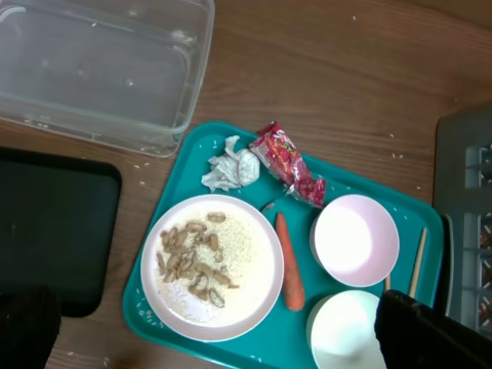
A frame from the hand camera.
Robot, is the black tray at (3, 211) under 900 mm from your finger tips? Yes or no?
Yes.
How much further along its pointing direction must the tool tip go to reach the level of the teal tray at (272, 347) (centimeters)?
23.1 cm.
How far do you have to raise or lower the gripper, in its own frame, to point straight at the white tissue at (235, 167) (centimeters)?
Down 10.3 cm.
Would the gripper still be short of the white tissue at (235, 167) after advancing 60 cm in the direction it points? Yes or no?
No.
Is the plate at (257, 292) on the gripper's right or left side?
Right.
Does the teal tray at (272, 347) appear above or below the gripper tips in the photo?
Below.
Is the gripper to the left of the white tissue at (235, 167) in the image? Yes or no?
Yes.
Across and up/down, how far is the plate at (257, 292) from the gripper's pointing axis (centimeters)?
Right 5.1 cm, then down 25.2 cm.
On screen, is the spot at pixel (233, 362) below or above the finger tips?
Below.
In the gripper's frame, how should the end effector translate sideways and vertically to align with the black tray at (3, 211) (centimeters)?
Left 27.5 cm, then down 14.3 cm.
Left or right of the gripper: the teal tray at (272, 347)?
Right.
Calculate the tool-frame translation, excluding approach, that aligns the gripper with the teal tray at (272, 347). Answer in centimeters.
Right 7.0 cm, then down 31.8 cm.
